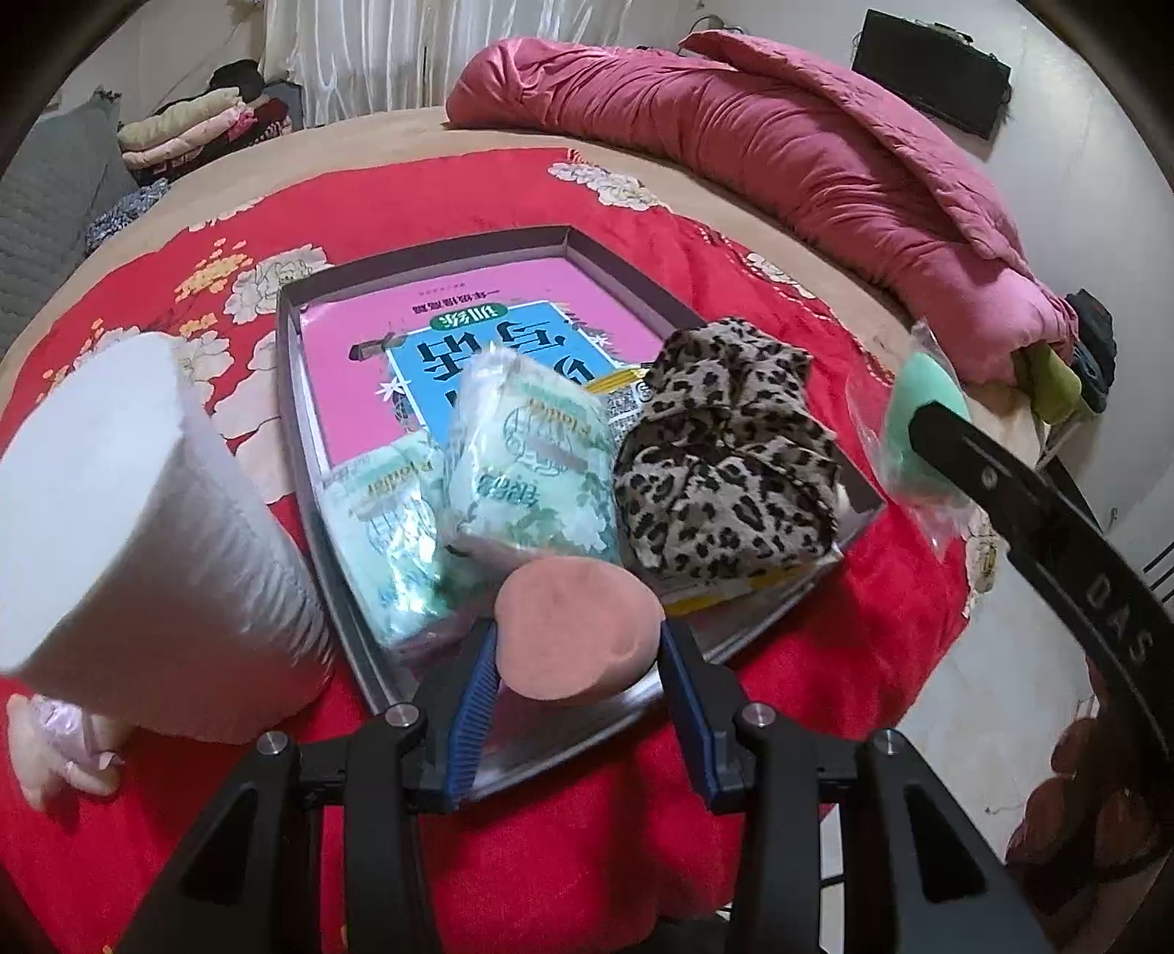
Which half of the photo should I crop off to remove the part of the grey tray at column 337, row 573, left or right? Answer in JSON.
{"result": "left"}

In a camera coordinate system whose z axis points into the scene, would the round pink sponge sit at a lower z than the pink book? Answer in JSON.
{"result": "yes"}

